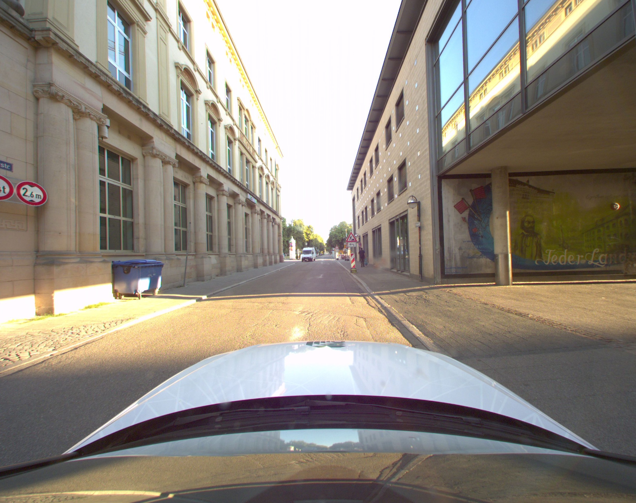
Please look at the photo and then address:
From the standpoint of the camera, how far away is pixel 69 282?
646cm

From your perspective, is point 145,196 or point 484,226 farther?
point 145,196

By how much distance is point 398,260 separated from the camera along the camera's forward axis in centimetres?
1568

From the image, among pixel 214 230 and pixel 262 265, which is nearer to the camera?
pixel 214 230

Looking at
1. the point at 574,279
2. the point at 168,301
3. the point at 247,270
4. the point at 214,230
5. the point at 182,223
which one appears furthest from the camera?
the point at 247,270

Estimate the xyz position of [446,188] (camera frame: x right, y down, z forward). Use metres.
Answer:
(4.85, -2.38, 9.28)

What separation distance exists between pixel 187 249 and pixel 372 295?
28.3ft

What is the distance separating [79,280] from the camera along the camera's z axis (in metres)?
6.73

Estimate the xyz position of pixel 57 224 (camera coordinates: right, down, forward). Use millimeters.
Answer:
(-7090, -672, 6362)

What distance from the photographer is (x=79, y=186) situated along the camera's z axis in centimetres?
699

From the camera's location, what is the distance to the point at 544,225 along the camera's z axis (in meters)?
9.19

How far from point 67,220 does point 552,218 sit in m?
16.1

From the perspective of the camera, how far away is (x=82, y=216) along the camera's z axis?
705cm

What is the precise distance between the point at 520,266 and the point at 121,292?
47.9ft

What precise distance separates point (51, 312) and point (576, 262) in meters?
17.0

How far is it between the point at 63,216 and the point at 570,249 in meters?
16.8

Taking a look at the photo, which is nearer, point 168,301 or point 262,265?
point 168,301

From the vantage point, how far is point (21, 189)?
226 inches

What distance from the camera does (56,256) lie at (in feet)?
20.7

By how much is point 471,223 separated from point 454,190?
1439mm

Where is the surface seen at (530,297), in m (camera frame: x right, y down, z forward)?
(5.58, 1.25, 6.38)

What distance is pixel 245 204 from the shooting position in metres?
20.9

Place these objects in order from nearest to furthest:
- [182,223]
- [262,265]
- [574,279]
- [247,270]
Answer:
1. [574,279]
2. [182,223]
3. [247,270]
4. [262,265]
